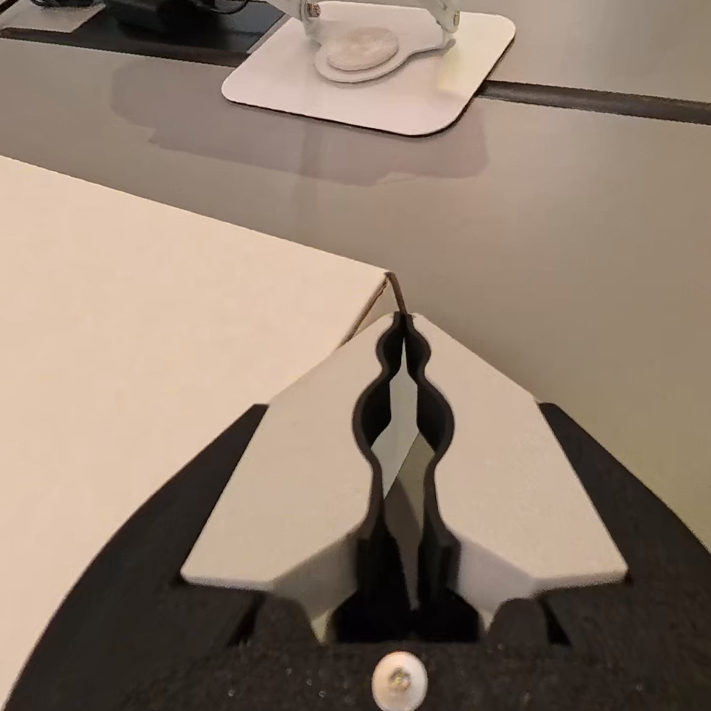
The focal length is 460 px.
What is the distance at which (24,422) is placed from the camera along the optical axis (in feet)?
0.481

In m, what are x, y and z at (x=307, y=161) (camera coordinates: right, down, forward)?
(-0.031, -0.146, 0.358)

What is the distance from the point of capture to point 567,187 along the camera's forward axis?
0.281 metres

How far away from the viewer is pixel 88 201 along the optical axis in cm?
19.8

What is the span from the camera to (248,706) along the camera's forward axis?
1.92 inches

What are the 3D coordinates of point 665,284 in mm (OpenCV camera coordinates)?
(167, -38, 229)

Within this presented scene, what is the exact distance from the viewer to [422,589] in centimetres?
18.8

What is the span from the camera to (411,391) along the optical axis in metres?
0.200

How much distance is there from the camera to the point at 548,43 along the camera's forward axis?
36.4cm

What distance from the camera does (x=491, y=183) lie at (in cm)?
30.0

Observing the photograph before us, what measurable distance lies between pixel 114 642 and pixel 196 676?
0.58 inches

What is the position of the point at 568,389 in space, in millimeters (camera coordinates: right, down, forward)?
(106, 17, 215)

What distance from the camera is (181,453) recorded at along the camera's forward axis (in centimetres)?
12.9

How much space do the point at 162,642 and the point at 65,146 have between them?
500 mm
